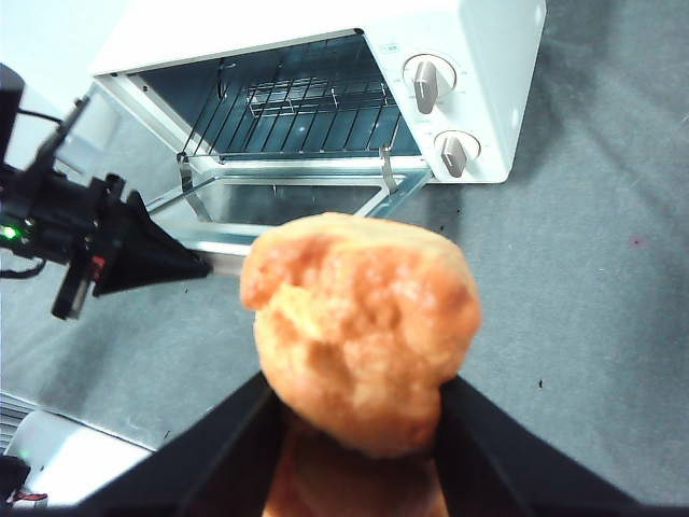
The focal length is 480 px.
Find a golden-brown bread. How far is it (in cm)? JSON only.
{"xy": [367, 306], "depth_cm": 8.9}
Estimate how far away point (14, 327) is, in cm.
66.6
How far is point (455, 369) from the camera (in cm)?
9.6
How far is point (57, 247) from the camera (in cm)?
37.1
